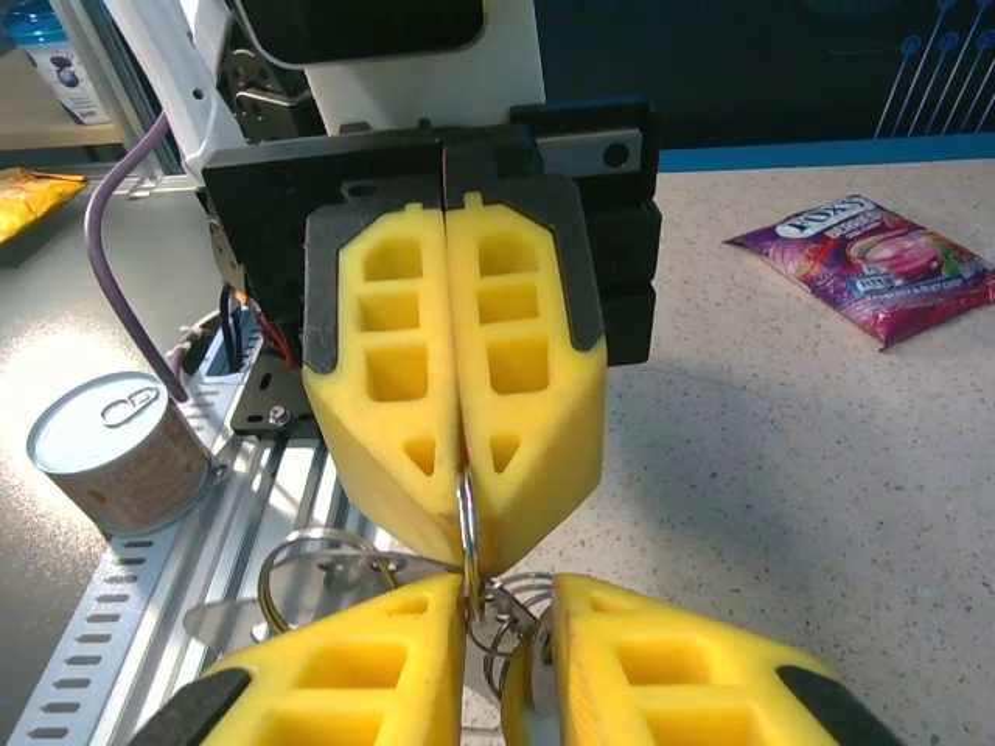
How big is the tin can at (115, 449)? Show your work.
True size ≈ 9.3 cm
Edges: (74, 390), (165, 521)
Size in pixels = √((165 - 74)² + (521 - 390)²) = 160 px
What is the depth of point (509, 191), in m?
0.119
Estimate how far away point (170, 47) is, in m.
0.306
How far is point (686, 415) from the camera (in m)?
0.399
